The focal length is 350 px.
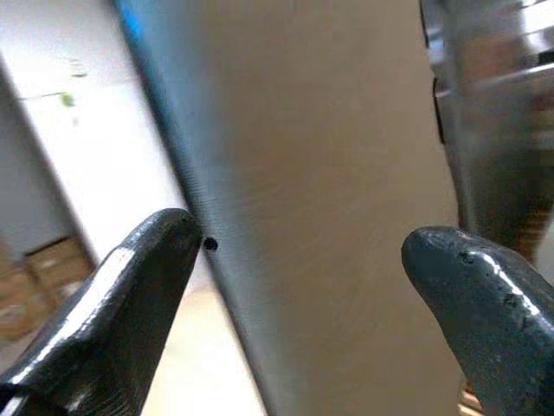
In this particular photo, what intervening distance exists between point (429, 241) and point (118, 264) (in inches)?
2.80

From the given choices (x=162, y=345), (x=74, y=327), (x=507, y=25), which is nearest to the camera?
(x=74, y=327)

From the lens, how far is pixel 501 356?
64 millimetres

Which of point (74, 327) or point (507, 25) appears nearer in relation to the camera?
point (74, 327)

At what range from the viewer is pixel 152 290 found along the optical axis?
0.236 ft

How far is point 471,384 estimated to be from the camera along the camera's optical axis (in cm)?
7.5

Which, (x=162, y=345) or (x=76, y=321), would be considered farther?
(x=162, y=345)

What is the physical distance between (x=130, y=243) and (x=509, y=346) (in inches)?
2.95

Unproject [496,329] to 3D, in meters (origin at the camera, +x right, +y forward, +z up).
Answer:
(0.041, 0.065, -0.023)

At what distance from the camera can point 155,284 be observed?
7.4 cm

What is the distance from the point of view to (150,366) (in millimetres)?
72

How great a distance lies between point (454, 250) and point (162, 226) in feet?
0.219

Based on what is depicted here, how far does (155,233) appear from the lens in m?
0.080

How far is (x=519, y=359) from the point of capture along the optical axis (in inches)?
2.37

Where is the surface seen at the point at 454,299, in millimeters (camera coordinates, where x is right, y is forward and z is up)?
(39, 78, -21)

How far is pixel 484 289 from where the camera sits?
0.067 metres

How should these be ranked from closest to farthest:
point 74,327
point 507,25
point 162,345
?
point 74,327 → point 162,345 → point 507,25

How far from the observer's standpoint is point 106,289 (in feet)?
0.203

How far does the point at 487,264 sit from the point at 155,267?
67mm

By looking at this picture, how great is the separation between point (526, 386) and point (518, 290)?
16 mm

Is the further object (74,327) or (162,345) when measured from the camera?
(162,345)

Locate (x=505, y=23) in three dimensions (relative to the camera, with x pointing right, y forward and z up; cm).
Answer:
(57.0, 87.7, 45.1)
